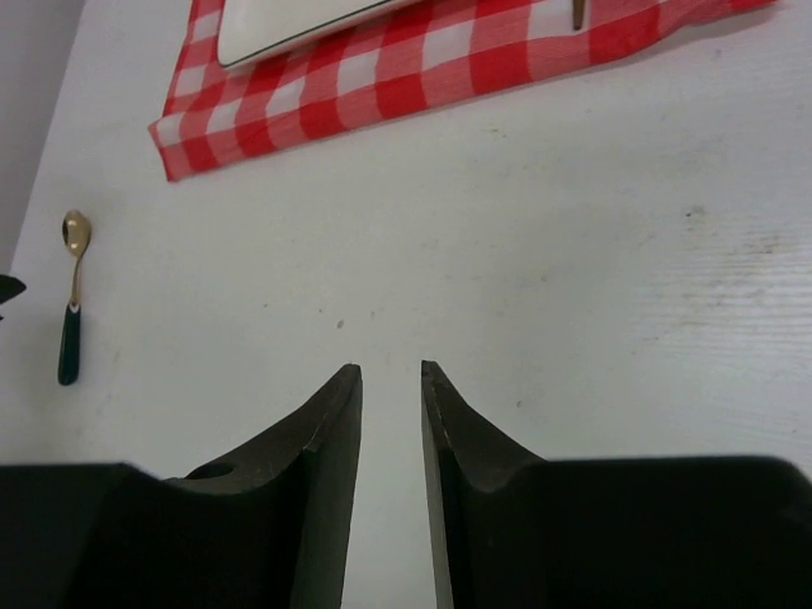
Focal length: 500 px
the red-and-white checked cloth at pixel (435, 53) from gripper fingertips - 0.22 meters.
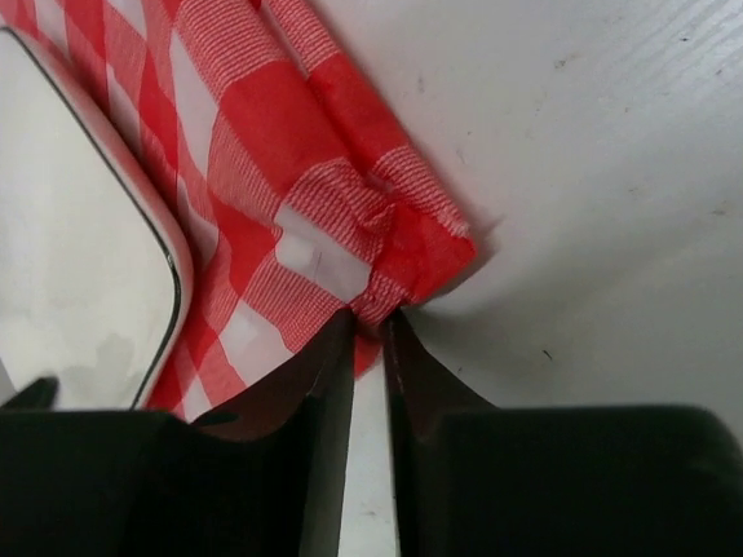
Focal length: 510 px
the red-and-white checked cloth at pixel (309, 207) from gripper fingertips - 0.04 meters.
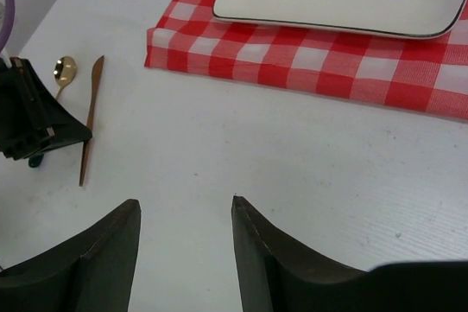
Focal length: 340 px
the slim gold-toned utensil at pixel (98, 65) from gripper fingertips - 0.42 meters.
